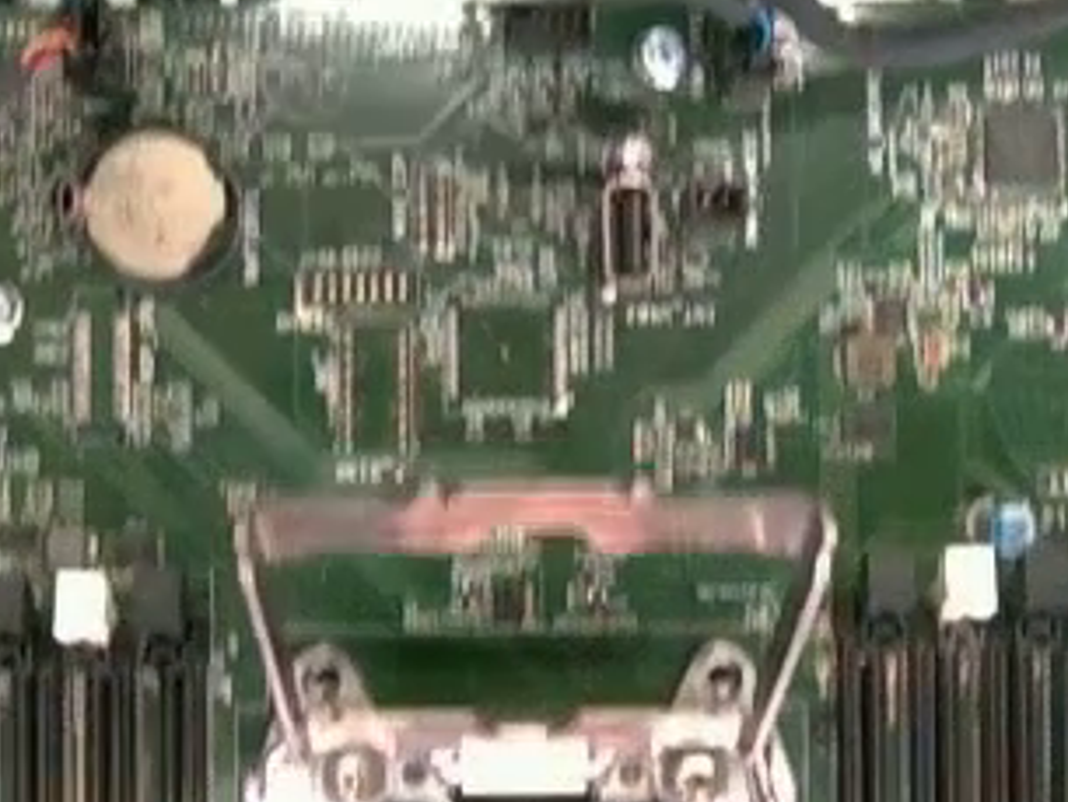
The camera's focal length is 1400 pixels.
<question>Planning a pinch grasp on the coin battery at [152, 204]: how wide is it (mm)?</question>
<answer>About 20 mm across.</answer>
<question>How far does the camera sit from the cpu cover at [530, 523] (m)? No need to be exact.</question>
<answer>Roughly 0.19 m from the viewpoint.</answer>
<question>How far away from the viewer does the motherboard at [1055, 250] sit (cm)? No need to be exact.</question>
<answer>About 20 cm from the camera.</answer>
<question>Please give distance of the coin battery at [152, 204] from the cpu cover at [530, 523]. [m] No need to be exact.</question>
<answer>~0.07 m</answer>
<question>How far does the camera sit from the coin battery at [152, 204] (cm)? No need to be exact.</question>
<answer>19 cm from the camera.</answer>
